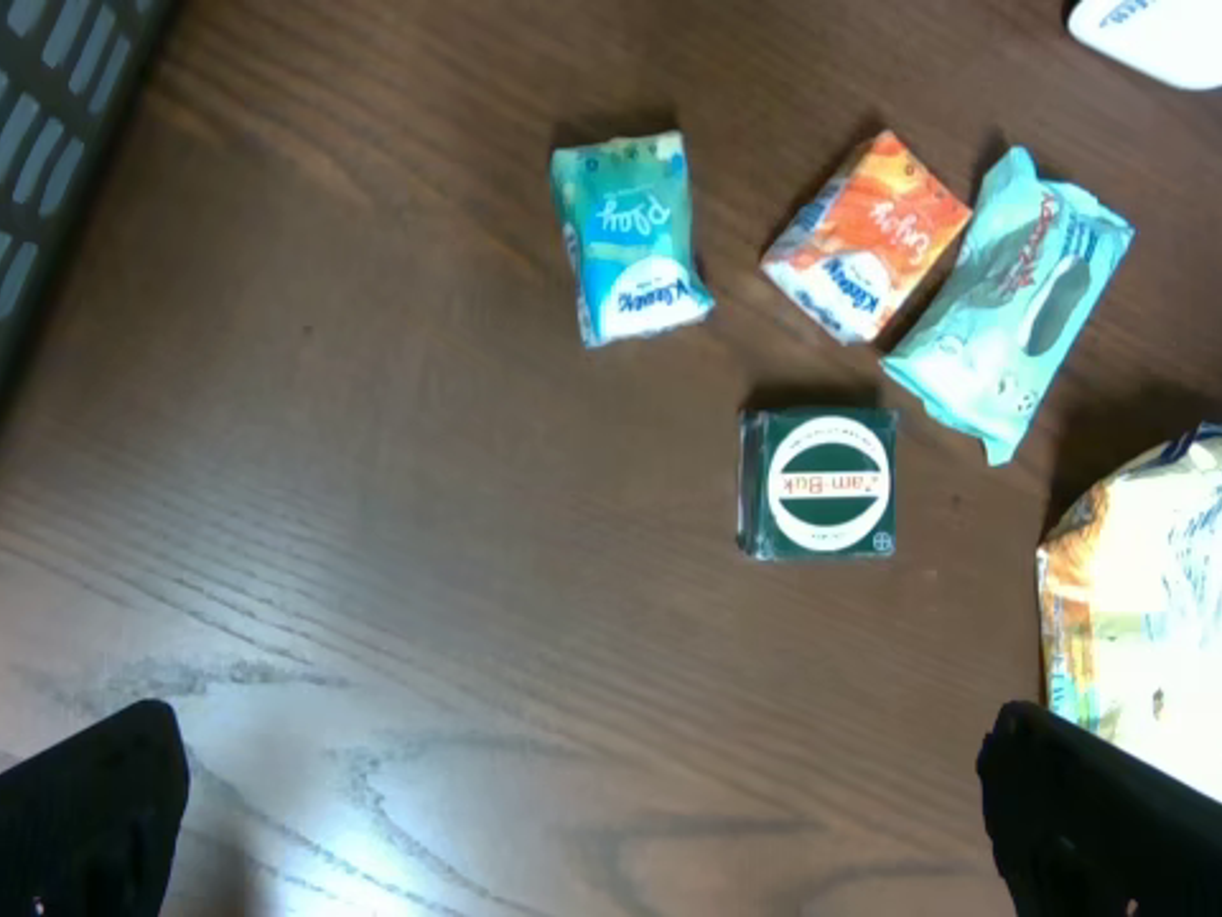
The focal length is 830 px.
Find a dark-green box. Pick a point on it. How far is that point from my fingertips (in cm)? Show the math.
Where the fingertips would meet: pixel (569, 753), depth ≈ 9.5 cm
Dark-green box: pixel (815, 449), depth ≈ 34.0 cm
Ahead = object depth - fingertip depth = 34.0 - 9.5 = 24.5 cm
Right of the fingertips ≈ 9.9 cm
Down from the fingertips ≈ -3.8 cm
Distance = √(ahead² + right² + down²) = √(24.5² + 9.9² + (-3.8)²) = 26.7 cm
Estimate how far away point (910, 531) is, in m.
0.379
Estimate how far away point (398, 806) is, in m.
0.344
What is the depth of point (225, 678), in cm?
32.8
